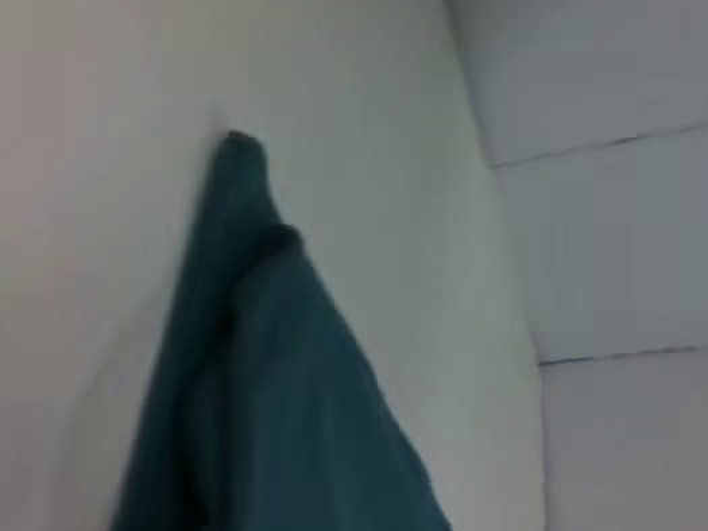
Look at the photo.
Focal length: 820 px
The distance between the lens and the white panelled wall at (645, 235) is 109.8 centimeters.
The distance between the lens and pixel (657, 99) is 97.1 centimeters.
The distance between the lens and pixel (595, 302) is 118.7 centimeters.
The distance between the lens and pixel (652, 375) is 120.8 centimeters.
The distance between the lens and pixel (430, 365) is 61.8 centimeters.
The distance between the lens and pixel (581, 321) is 121.5 centimeters.
